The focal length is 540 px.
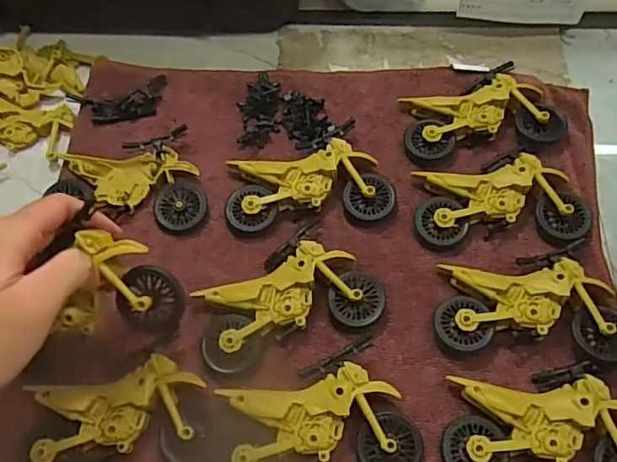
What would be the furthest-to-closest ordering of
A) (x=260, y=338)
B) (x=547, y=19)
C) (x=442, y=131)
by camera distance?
1. (x=547, y=19)
2. (x=442, y=131)
3. (x=260, y=338)

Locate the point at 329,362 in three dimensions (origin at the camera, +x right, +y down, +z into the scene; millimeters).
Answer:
(13, 83, 345)

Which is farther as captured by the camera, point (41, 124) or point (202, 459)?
point (41, 124)

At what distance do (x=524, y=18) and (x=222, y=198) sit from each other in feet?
0.945

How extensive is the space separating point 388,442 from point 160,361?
0.141m

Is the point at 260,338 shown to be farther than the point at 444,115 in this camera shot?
No

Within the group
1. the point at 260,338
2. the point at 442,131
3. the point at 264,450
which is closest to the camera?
the point at 264,450

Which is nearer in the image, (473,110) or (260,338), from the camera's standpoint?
(260,338)

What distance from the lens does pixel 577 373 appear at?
1.071 ft

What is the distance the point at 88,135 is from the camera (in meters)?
0.420

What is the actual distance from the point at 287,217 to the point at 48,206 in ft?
0.519

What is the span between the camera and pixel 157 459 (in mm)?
322

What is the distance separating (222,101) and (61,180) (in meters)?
0.135

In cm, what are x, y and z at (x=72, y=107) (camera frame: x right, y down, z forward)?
(-18.7, -9.8, 43.3)

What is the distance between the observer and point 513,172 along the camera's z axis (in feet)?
1.244

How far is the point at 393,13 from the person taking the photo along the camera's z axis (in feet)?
1.559

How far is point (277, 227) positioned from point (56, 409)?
0.177m

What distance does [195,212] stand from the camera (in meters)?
0.384

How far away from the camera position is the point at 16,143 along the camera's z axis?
0.421 meters

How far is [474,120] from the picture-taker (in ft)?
1.321

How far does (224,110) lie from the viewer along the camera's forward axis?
0.424 meters

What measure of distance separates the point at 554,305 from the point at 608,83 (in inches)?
8.49

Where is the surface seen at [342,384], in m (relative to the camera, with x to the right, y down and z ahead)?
(0.020, 0.090, 0.320)
